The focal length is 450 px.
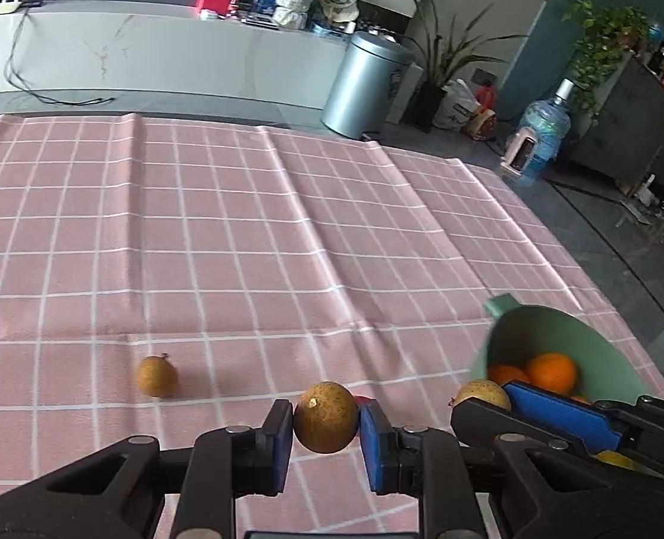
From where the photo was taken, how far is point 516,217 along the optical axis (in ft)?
2.12

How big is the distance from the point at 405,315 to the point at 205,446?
305 millimetres

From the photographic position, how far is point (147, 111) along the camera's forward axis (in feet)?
4.49

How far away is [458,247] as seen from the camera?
504 mm

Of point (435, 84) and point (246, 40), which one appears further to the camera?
point (435, 84)

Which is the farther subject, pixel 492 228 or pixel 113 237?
pixel 492 228

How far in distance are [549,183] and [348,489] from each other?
2.53 m

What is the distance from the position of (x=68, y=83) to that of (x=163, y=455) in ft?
5.56

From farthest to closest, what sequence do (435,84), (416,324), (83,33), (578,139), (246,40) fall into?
(578,139) → (435,84) → (246,40) → (83,33) → (416,324)

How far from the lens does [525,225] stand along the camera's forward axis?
0.64 metres

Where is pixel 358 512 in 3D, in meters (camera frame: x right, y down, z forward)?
(0.016, 0.143, 0.235)

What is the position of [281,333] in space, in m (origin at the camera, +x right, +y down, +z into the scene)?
(-0.036, 0.046, 0.319)

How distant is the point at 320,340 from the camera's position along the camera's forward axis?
1.071ft

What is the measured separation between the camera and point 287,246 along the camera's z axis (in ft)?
1.31

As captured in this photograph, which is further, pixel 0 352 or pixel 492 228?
pixel 492 228

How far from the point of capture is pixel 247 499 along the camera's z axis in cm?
22.1

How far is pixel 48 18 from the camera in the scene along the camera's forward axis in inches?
43.84

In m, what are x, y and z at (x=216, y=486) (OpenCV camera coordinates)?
(-0.021, 0.040, 0.073)

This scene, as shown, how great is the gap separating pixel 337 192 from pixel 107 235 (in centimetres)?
26.1

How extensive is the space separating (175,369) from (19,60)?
1579 mm

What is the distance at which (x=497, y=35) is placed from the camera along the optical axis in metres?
2.08

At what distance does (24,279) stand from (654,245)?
3.30m

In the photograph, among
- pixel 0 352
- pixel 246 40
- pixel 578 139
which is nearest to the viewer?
pixel 0 352
